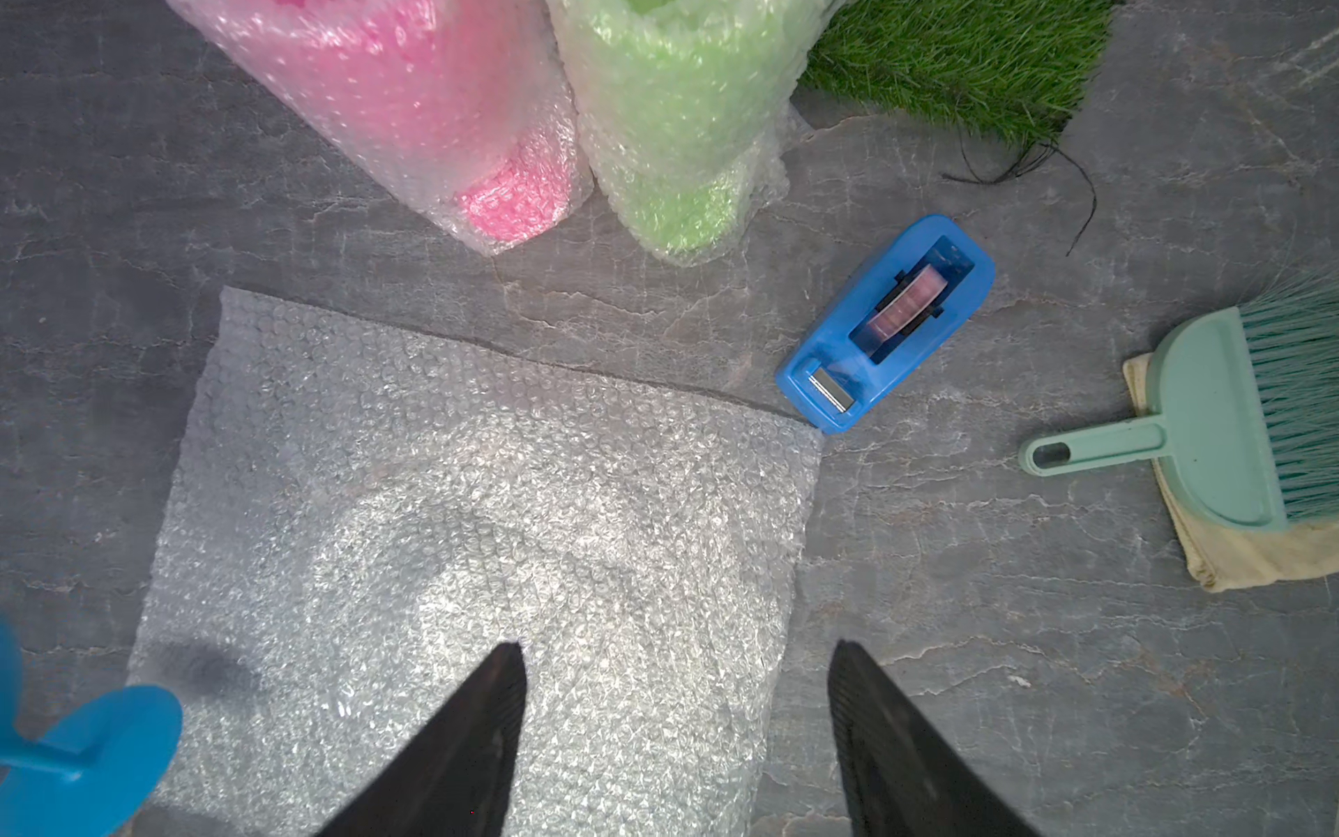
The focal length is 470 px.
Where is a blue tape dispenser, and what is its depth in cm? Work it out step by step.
Pixel: (918, 286)
Opposite edges: (847, 284), (921, 362)
Apparent size = sqrt((921 - 847)**2 + (362 - 284)**2) = 108 px
Actual size ~ 5.6 cm
Distance from the camera = focal length * actual size / apparent size = 470 * 5.6 / 108 = 24.4 cm
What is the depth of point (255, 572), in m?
0.301
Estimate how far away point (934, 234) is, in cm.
24.7
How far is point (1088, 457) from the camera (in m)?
0.274
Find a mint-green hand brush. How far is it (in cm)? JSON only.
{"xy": [1220, 420], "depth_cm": 27.0}
